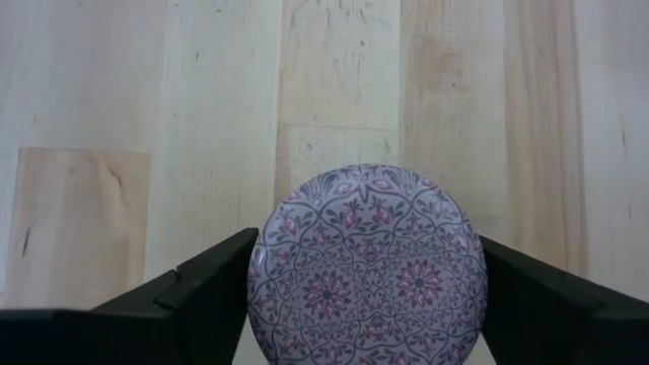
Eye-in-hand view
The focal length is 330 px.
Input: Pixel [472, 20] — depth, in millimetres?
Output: I'd say 187 mm.
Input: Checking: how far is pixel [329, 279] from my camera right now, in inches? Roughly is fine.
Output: Somewhere near 3 in.
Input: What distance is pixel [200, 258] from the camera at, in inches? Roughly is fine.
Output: Roughly 3 in from the viewpoint.
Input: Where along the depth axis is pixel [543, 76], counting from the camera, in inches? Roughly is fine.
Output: 7 in, roughly.
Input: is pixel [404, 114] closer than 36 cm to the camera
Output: Yep
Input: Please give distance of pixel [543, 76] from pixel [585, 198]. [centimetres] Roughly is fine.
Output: Approximately 7 cm.
